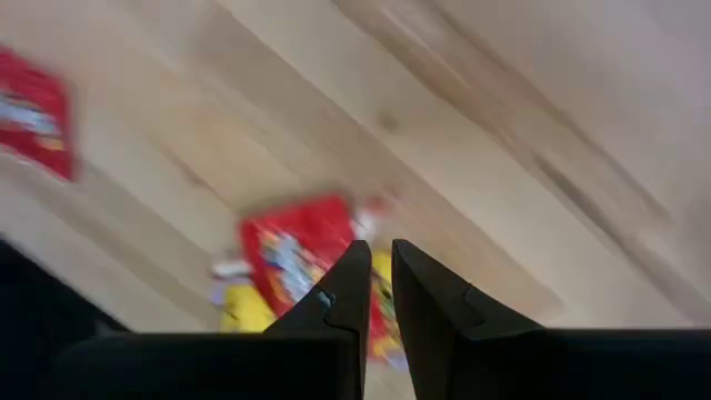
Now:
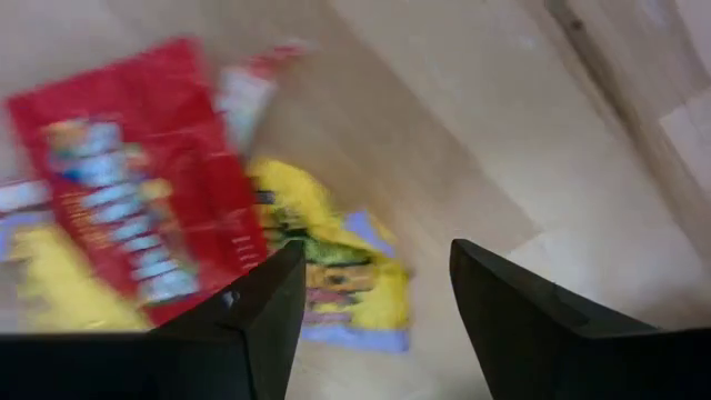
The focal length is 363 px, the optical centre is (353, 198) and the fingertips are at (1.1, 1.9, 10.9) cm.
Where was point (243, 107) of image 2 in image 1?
[367, 228]
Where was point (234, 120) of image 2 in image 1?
[362, 235]
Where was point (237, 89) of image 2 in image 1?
[364, 218]
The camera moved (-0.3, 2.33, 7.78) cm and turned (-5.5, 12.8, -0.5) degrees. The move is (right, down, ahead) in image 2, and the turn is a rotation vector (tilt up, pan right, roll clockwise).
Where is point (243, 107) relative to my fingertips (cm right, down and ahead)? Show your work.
Match in image 1: (367, 228)
Lens distortion: small
Corrected for the turn = (367, 228) rotated by (5.5, -12.8, 0.5) degrees = (285, 193)
Shift in y = 193 − 107 = 86 px
Pixels from centre = 193 − 198 = -5 px
Depth = (focal length × move down − pixels from centre × move ahead) / shift = (363 × 2.33 − (-5) × 7.78) / 86 = (845.79 − (-38.9)) / 86 = 884.69 / 86 = 10.3 cm
Right of the camera = (x − centre x) × depth / focal length = (243 − 353) × 10.3 / 363 = -3.1 cm
Down from the camera = (y − centre y) × depth / focal length = (107 − 198) × 10.3 / 363 = -2.6 cm
From the fingertips = (right, down, depth) − fingertips = (-3.1, -2.6, 10.3) − (1.1, 1.9, 10.9) = (-4.2, -4.5, -0.6) cm
Between the fingers? no
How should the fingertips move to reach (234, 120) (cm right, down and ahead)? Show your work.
Match in image 1: (362, 235)
Lens distortion: small
Corrected for the turn = (362, 235) rotated by (5.5, -12.8, 0.5) degrees = (280, 200)
Shift in y = 200 − 120 = 80 px
Pixels from centre = 200 − 198 = 2 px
Depth = (focal length × move down − pixels from centre × move ahead) / shift = (363 × 2.33 − 2 × 7.78) / 80 = (845.79 − 15.56) / 80 = 830.23 / 80 = 10.4 cm
Right of the camera = (x − centre x) × depth / focal length = (234 − 353) × 10.4 / 363 = -3.4 cm
Down from the camera = (y − centre y) × depth / focal length = (120 − 198) × 10.4 / 363 = -2.2 cm
From the fingertips = (right, down, depth) − fingertips = (-3.4, -2.2, 10.4) − (1.1, 1.9, 10.9) = (-4.5, -4.1, -0.5) cm
Between the fingers? no
